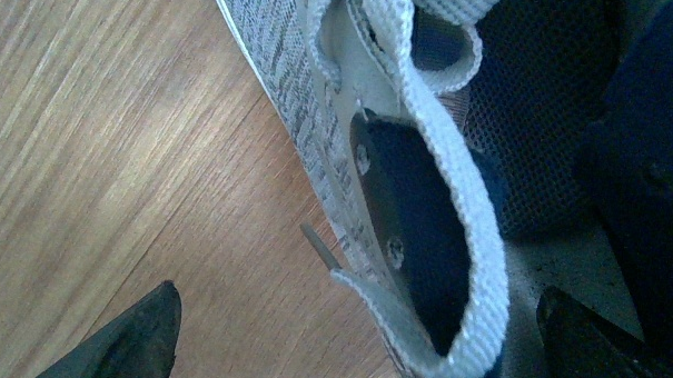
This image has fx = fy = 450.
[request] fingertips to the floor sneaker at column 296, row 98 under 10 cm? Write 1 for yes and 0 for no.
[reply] 1
